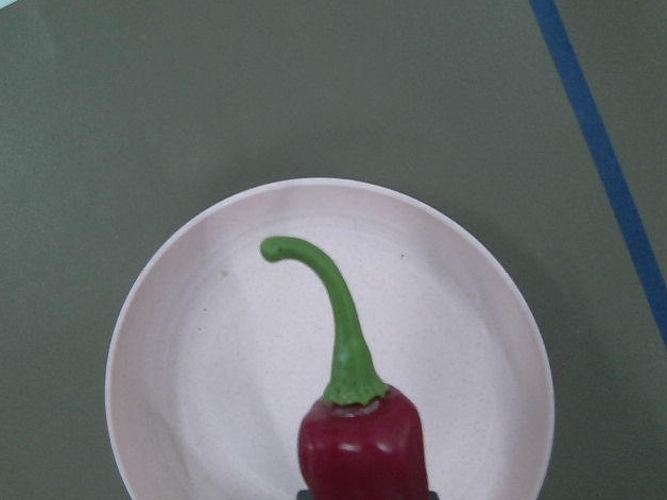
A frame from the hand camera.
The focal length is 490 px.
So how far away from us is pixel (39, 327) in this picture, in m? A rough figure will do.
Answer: That's 0.26 m.
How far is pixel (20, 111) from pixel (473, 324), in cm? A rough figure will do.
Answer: 25 cm
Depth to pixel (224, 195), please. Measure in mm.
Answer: 247 mm or so.
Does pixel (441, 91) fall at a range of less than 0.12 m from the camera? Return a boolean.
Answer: False
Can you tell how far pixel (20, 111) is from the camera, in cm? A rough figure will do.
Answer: About 26 cm.
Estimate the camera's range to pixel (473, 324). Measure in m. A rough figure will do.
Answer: It's about 0.23 m away.
